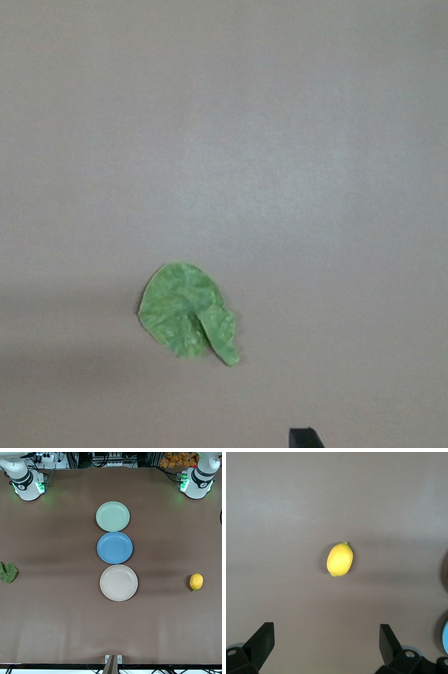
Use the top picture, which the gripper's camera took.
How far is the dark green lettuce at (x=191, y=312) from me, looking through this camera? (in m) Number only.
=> 0.598
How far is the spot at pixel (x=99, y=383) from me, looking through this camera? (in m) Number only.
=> 0.587
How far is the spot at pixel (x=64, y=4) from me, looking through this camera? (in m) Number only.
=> 0.581
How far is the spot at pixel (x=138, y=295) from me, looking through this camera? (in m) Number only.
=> 0.592
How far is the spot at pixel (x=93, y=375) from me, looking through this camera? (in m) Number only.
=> 0.586
